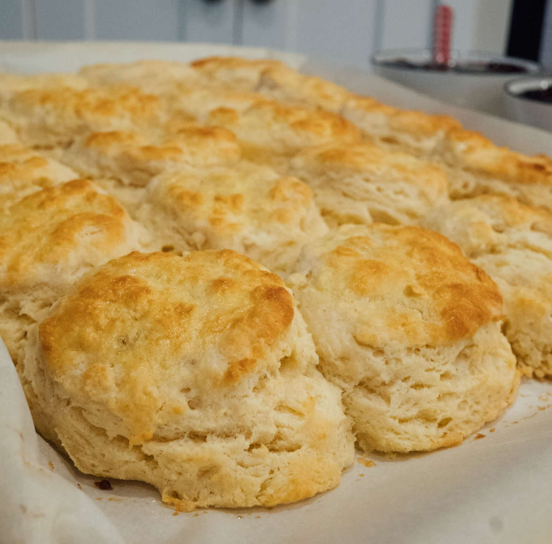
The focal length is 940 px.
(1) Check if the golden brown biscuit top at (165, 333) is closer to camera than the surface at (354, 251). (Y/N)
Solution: Y.
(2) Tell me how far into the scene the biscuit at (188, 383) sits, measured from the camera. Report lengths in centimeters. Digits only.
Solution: 20.1
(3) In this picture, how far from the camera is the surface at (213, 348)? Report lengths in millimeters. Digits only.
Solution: 203
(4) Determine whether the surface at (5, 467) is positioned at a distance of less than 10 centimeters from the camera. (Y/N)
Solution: N.
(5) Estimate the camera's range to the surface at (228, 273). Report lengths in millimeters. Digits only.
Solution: 224
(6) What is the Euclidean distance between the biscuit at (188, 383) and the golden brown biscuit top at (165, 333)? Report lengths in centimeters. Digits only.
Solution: 1.2
